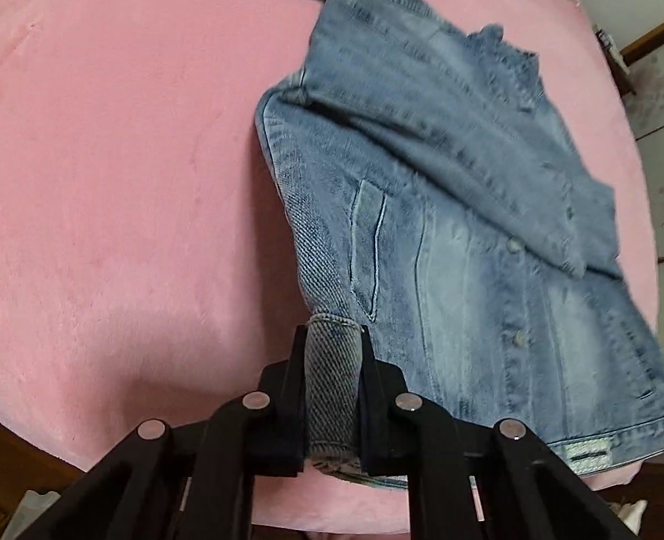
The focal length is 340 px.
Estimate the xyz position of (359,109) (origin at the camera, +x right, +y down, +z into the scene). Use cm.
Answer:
(2.3, -13.4, 26.2)

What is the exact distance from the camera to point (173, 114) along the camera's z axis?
0.750 feet

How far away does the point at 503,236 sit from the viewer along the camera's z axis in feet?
1.042

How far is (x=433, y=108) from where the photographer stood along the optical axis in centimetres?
31.3

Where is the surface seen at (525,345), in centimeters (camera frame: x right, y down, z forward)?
(18.2, 7.3, 27.9)

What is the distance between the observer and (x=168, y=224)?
0.733 ft

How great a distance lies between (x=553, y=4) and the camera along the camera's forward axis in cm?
71.3

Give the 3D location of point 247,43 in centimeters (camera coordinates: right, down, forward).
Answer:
(-7.8, -20.9, 25.8)

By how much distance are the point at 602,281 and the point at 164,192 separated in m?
0.551

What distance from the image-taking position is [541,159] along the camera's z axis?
0.388 m

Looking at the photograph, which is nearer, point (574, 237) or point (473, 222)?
point (473, 222)

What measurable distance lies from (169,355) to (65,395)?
0.296 feet

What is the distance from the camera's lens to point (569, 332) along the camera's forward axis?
0.313 meters

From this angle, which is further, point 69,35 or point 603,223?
point 603,223

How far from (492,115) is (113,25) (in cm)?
44.4

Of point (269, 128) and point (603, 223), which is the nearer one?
point (269, 128)

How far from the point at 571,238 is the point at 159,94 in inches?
19.52

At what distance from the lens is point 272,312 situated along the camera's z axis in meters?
0.239

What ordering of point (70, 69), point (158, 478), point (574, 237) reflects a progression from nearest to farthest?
point (158, 478) → point (70, 69) → point (574, 237)

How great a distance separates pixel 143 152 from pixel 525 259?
0.374m

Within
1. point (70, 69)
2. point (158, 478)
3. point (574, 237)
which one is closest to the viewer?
point (158, 478)

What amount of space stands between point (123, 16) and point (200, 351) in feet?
1.074

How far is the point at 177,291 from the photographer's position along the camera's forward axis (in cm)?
21.9
